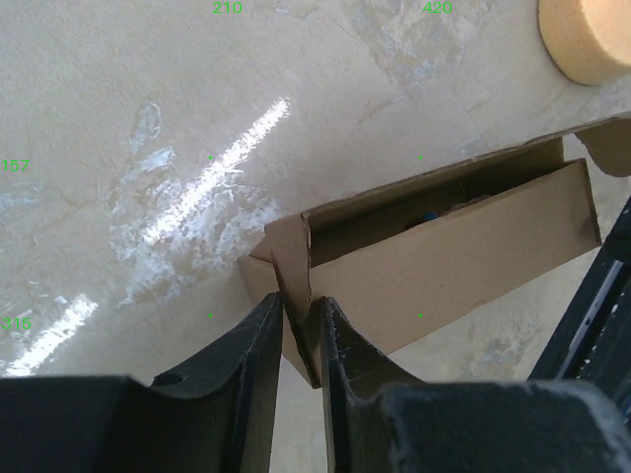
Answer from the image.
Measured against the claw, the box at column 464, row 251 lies right.
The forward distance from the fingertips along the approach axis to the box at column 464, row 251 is 3 centimeters.
